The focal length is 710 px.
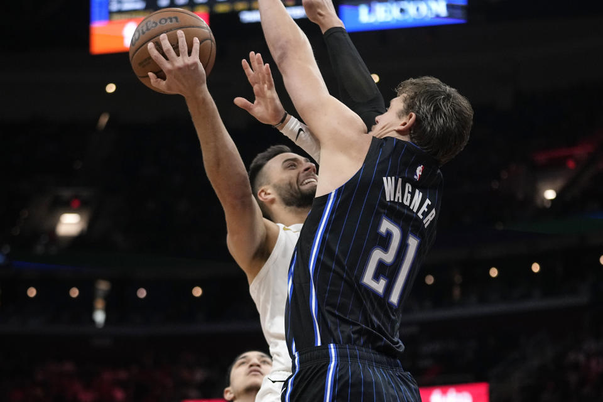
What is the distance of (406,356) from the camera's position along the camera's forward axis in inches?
683

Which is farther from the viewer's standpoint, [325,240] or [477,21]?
[477,21]

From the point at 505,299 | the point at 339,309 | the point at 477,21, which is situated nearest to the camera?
the point at 339,309

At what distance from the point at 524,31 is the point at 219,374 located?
1107 cm

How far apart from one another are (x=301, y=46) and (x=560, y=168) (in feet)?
47.1

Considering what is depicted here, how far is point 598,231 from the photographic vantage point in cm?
1616

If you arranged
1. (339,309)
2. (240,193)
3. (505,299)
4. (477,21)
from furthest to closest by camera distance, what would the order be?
(505,299) → (477,21) → (240,193) → (339,309)

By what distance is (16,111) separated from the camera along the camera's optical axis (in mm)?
19109

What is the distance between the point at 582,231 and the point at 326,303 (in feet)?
49.9

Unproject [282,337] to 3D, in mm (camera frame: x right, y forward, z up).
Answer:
(-79, 3047, -583)

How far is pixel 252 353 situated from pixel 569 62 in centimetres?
1483

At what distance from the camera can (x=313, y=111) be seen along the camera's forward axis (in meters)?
2.44

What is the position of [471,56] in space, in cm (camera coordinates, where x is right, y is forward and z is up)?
(396, 1662, 336)

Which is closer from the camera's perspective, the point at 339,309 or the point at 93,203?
the point at 339,309

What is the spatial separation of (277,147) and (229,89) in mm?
13608

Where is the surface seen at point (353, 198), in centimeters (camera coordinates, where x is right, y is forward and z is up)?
(17, 234, 1)

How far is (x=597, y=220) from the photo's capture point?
15078mm

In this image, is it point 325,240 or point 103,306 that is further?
point 103,306

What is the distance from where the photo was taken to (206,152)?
112 inches

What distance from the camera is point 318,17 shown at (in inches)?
112

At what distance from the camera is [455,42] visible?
16547 mm

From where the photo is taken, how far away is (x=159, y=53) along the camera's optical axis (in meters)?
2.68

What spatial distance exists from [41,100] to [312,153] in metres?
17.6
